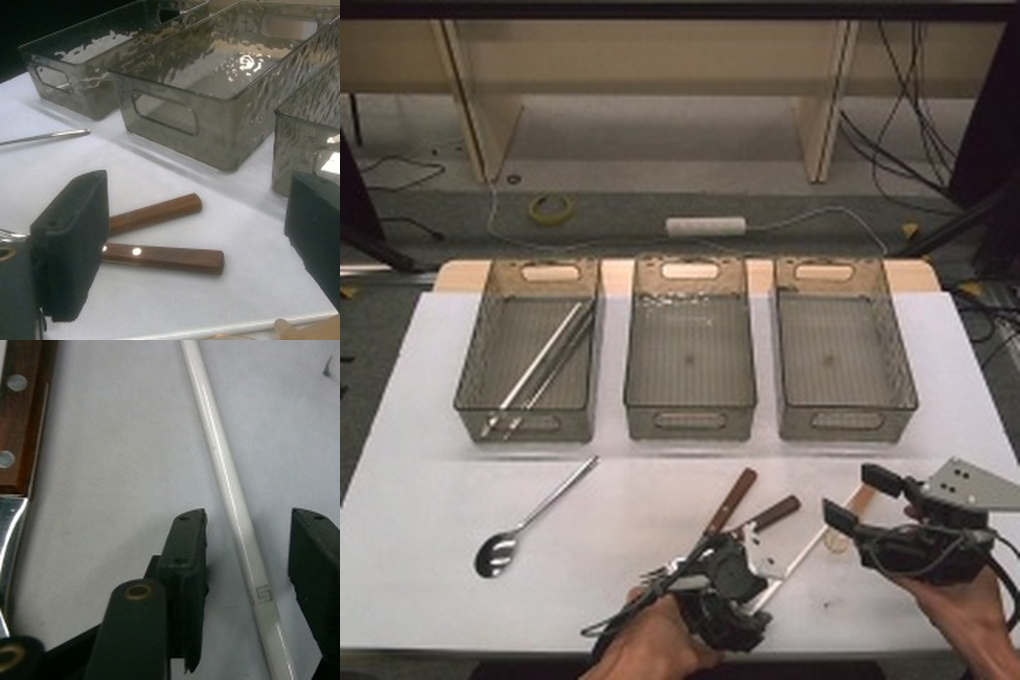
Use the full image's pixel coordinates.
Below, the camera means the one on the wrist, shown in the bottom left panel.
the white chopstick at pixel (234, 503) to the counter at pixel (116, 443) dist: 4.7cm.
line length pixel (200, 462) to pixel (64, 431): 4.9cm.
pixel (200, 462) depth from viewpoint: 12.1cm.
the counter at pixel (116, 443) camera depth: 12.4cm.
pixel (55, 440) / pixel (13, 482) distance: 2.2cm.
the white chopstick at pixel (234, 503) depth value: 11.5cm.
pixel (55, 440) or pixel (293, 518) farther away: Pixel (55, 440).
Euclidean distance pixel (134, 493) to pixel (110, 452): 1.7cm.
